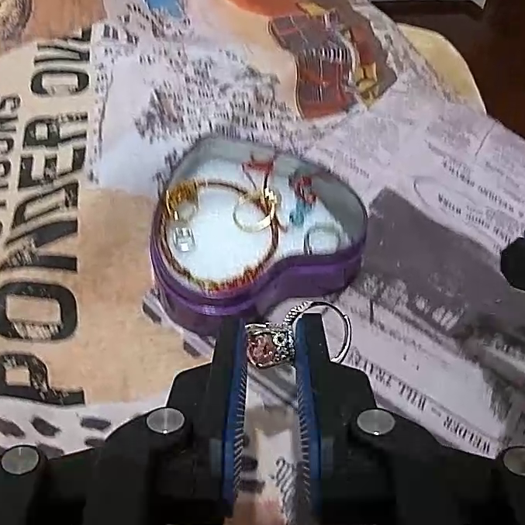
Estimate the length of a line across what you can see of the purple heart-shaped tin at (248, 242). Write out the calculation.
True size ≈ 9.9 cm
Edges: (152, 219), (359, 270)
Size in the image = √((359 − 152)² + (270 − 219)²) = 213 px
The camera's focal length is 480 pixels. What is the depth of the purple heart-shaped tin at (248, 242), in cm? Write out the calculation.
Distance from the camera = focal length × true size / size in the image = 480 × 9.9 / 213 = 22.3 cm
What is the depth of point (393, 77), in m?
0.39
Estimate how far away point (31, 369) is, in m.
0.17
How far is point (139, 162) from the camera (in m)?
0.25
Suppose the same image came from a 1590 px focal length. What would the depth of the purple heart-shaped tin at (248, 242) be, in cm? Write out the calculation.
Distance from the camera = focal length × true size / size in the image = 1590 × 9.9 / 213 = 73.9 cm
